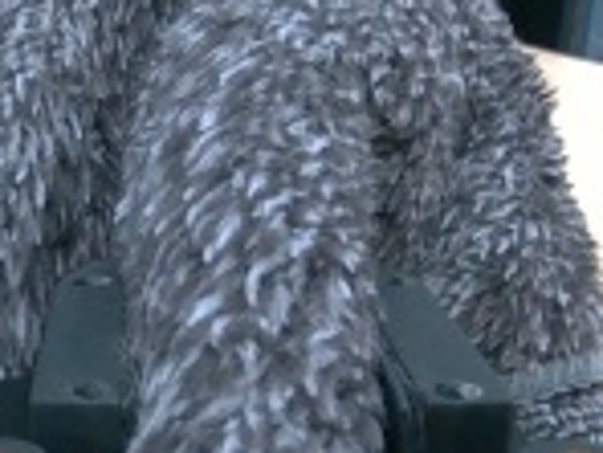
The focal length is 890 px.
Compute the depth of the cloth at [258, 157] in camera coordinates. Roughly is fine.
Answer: 82 mm
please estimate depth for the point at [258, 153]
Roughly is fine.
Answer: 82 mm
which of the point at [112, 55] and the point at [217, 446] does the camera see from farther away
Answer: The point at [112, 55]
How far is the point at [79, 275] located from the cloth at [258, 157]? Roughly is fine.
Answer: 23 mm
